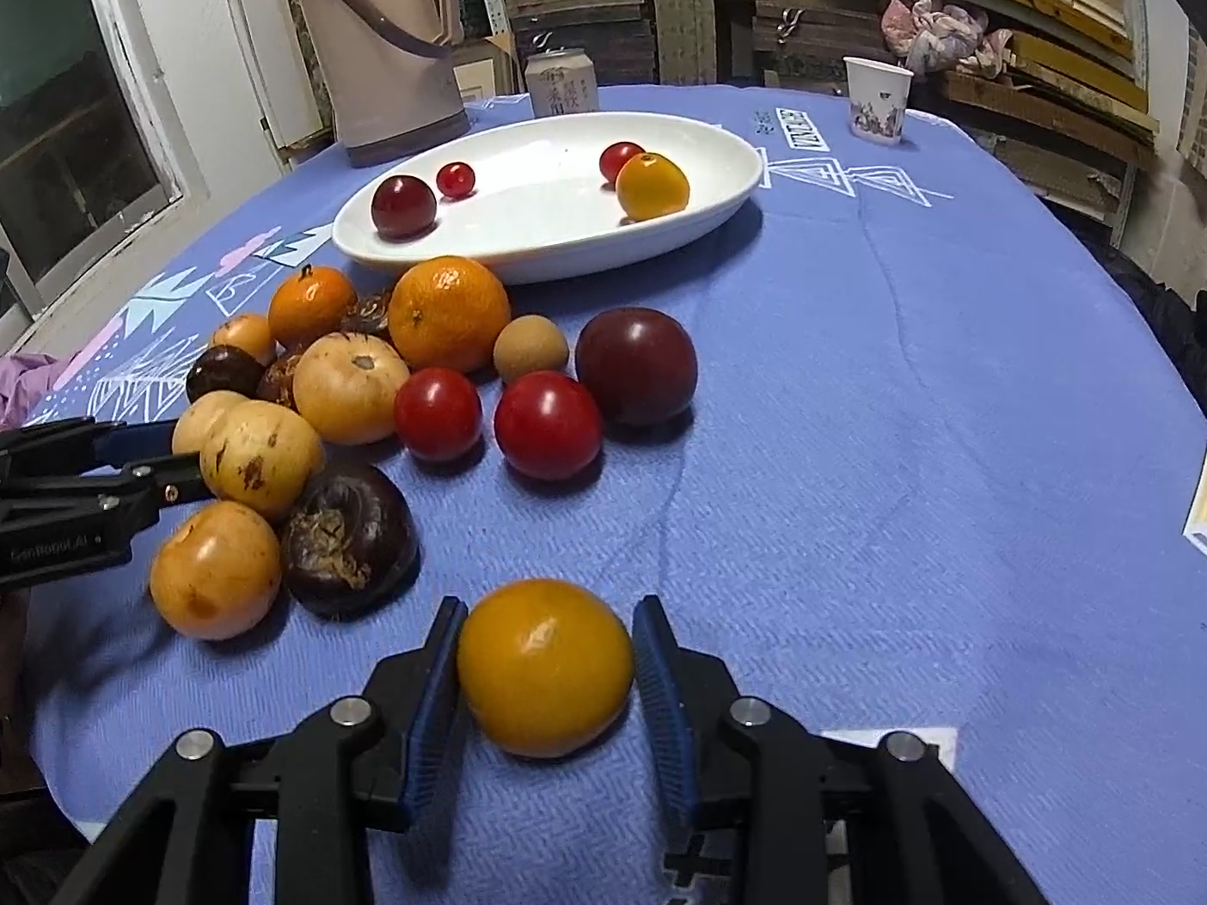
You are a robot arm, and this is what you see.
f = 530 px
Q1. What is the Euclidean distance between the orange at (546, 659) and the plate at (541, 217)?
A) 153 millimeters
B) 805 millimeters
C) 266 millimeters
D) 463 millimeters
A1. C) 266 millimeters

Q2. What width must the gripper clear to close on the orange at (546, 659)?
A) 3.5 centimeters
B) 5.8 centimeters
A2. A) 3.5 centimeters

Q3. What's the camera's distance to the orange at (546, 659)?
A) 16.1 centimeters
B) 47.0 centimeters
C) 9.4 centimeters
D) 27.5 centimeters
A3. C) 9.4 centimeters

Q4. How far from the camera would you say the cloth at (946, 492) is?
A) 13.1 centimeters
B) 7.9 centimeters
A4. A) 13.1 centimeters

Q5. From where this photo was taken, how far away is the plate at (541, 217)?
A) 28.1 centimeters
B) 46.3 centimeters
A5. A) 28.1 centimeters

